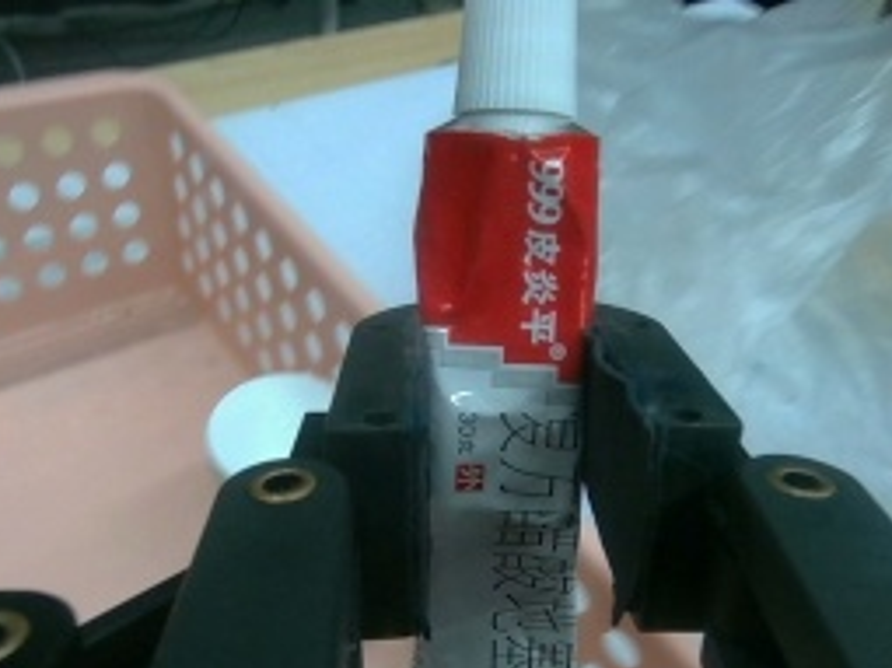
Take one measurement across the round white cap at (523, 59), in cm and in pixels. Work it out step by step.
True span ~ 1.6 cm
Edges: (463, 59), (575, 59)
Span in the image = 575 - 463 = 112 px
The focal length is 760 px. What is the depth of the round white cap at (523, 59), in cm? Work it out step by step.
Distance from the camera = focal length * true span / span in the image = 760 * 1.6 / 112 = 10.9 cm
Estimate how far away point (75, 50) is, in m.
1.553
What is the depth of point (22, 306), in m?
0.264
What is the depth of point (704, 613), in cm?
8.6
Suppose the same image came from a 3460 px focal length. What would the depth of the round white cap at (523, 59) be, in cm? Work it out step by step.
Distance from the camera = focal length * true span / span in the image = 3460 * 1.6 / 112 = 49.4 cm
